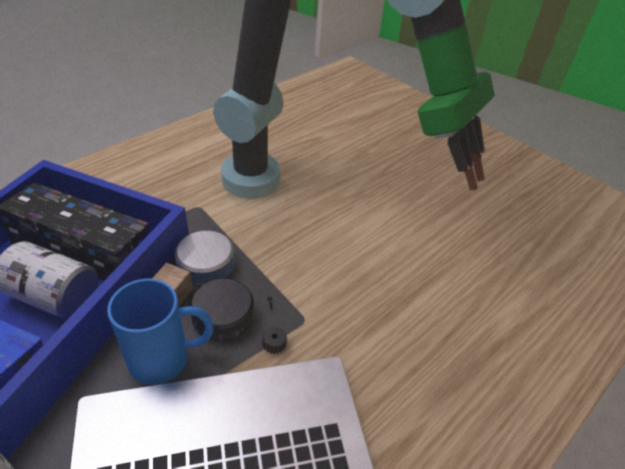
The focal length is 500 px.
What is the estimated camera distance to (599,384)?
2.149ft

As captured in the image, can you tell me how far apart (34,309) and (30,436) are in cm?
18.1

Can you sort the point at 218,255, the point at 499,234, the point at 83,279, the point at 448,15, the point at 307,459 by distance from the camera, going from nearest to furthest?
the point at 307,459
the point at 448,15
the point at 83,279
the point at 218,255
the point at 499,234

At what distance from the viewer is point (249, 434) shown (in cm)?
56.5

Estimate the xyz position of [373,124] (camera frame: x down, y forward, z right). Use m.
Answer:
(-0.236, 1.077, 0.132)

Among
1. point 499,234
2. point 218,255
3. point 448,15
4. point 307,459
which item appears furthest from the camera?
point 499,234

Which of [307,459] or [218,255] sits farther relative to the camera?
[218,255]

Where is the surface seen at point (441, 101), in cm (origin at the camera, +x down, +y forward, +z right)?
(-16.1, 60.6, 15.6)

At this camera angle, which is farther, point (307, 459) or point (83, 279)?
point (83, 279)

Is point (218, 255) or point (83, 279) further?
point (218, 255)

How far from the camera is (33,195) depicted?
73.6 cm

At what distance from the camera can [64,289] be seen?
24.56 inches

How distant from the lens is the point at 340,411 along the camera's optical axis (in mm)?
591

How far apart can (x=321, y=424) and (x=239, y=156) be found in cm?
45.7

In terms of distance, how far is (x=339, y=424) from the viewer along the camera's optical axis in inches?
22.81

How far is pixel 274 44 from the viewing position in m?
0.697

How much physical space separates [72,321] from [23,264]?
12.3 cm

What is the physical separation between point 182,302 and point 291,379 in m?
0.197

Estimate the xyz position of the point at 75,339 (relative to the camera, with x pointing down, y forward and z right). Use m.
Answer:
(0.123, 0.587, -0.278)

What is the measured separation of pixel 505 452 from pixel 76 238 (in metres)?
0.606

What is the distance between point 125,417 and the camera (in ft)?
1.870

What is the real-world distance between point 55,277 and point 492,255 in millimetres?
641

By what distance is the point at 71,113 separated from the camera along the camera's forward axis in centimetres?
261.5
